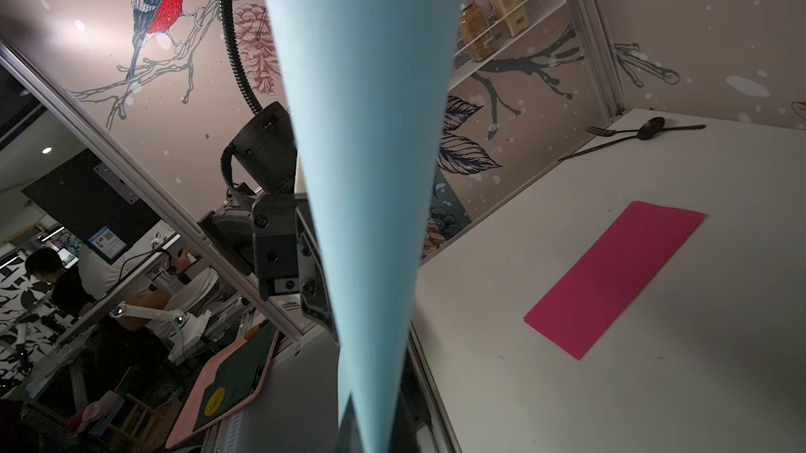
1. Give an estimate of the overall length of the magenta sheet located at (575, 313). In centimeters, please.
29.6 centimeters
